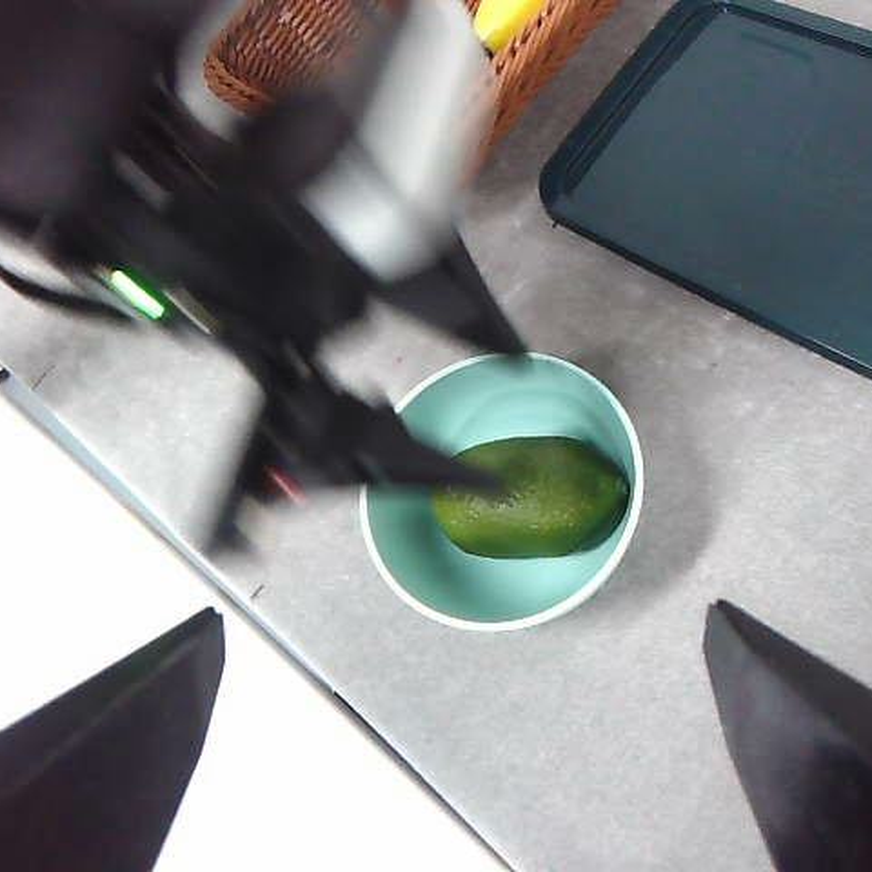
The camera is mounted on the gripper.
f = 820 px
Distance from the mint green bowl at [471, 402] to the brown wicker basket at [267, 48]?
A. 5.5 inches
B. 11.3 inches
B
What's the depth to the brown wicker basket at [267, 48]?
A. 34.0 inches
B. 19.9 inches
B
